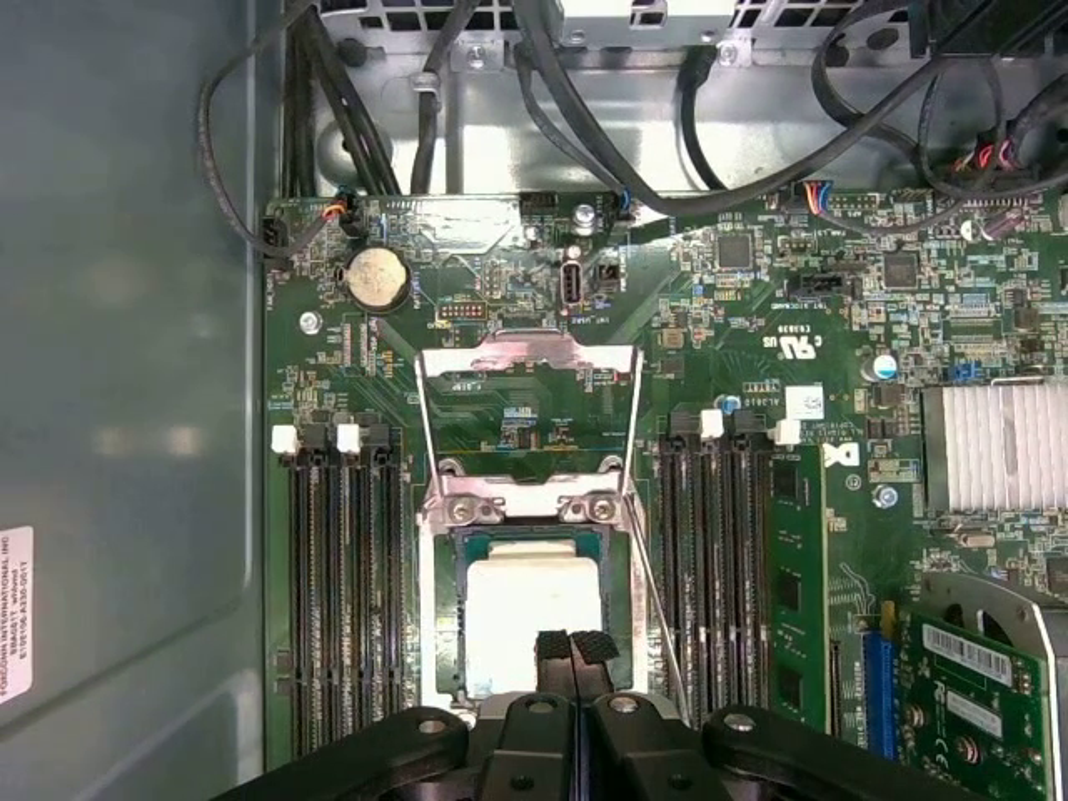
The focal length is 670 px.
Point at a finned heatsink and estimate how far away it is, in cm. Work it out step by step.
Position in the image: (995, 446)
Edge pixels: (995, 386), (998, 509)
Size in the image = sqrt((998 - 995)^2 + (509 - 386)^2) = 123 px
True size: about 4.1 cm
Distance from the camera = focal length * true size / size in the image = 670 * 4.1 / 123 = 22.3 cm
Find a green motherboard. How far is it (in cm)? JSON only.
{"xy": [795, 526], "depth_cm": 20.2}
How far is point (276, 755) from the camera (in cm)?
21.7
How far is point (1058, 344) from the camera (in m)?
0.23
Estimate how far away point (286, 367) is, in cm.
22.6
